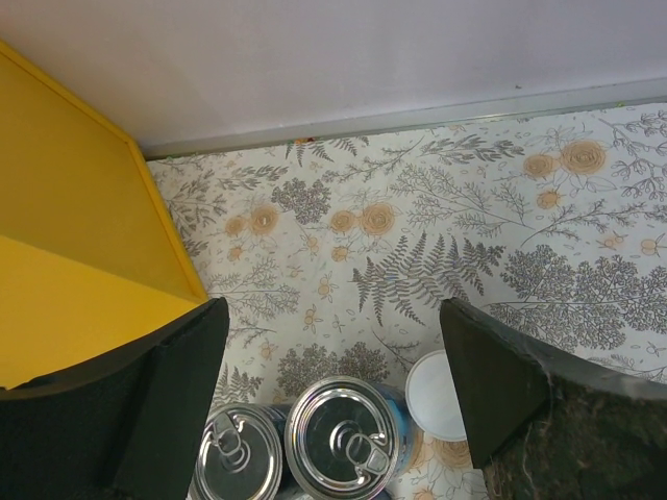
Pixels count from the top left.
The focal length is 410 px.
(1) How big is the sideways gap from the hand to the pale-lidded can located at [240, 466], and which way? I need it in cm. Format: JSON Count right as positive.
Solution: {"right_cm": -7.3}
